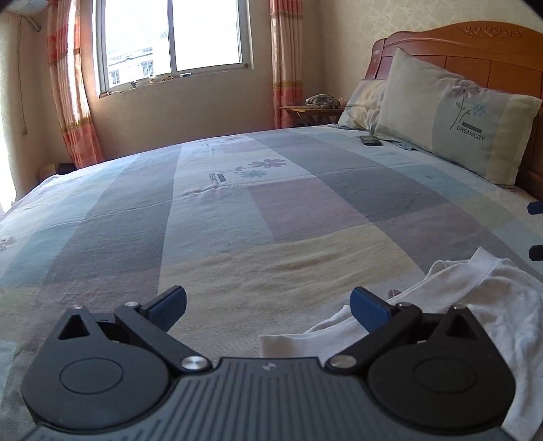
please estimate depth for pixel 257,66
The depth is 191 cm.
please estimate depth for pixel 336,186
The depth is 55 cm.
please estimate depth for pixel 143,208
The depth is 51 cm.
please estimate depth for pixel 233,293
The depth is 29 cm.
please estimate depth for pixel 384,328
The depth is 8 cm.
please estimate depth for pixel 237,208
The depth is 48 cm.
